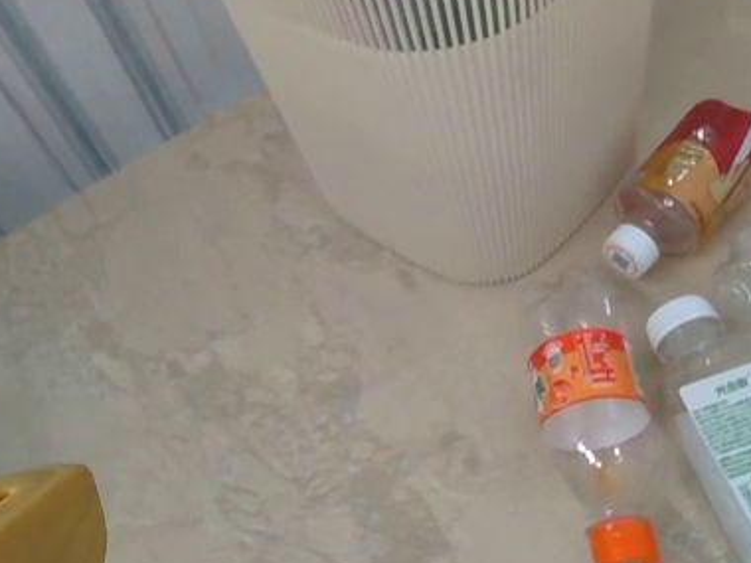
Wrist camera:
If we want the white-label bottle near x=740, y=433 and the orange-label bottle near x=589, y=396 less likely to touch, which way should the white-label bottle near x=740, y=433 be nudged sideways in the picture, right or left? right
Printed on a clear overhead transparency and flipped over, which side of the white-label bottle near x=740, y=433 would the orange-label bottle near x=589, y=396 show up on, left or right? right
Which direction in the camera image, right or left, would you advise sending the gripper so it ends up nearer the brownish bottle near x=700, y=178? right
